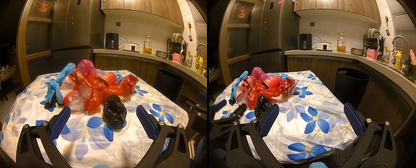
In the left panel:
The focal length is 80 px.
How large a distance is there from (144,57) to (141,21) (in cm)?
92.5

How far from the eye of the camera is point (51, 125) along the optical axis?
61mm

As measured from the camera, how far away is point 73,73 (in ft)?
0.873

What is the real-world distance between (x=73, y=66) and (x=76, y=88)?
9.7 centimetres

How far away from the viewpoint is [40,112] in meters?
0.176

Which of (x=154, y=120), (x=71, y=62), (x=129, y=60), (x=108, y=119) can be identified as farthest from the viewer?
(x=71, y=62)

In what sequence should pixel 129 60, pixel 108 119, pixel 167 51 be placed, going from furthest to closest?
pixel 167 51 → pixel 129 60 → pixel 108 119

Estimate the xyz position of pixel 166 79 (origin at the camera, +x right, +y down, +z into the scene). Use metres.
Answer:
(0.377, -0.030, 0.365)

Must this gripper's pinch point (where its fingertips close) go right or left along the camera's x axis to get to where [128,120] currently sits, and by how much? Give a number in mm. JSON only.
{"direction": "right", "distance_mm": 72}

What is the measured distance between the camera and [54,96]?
224mm

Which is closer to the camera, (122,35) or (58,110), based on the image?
(58,110)

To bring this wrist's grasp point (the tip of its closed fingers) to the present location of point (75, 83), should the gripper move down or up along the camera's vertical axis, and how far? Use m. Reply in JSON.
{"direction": "up", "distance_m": 0.038}

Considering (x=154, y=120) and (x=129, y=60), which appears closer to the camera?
(x=154, y=120)

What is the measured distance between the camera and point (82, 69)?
0.986ft

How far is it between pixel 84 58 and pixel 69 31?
19.00 inches

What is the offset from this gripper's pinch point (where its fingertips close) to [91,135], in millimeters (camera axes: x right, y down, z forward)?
(-26, 81, 23)

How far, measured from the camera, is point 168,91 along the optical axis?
37.0cm

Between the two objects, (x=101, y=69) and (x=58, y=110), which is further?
(x=101, y=69)

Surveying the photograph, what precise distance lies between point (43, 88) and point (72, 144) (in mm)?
300

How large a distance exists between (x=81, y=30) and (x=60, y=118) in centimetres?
105.3

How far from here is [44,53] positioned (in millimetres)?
973

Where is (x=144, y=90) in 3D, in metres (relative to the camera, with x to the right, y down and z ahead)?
(0.204, 0.028, 0.356)

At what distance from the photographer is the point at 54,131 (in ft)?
0.198

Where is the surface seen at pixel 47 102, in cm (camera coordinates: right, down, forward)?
(-17.6, 5.7, 20.6)

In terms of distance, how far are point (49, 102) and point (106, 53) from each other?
3.131 feet

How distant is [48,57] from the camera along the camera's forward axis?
1099 millimetres

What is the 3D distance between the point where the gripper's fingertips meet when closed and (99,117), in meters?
0.094
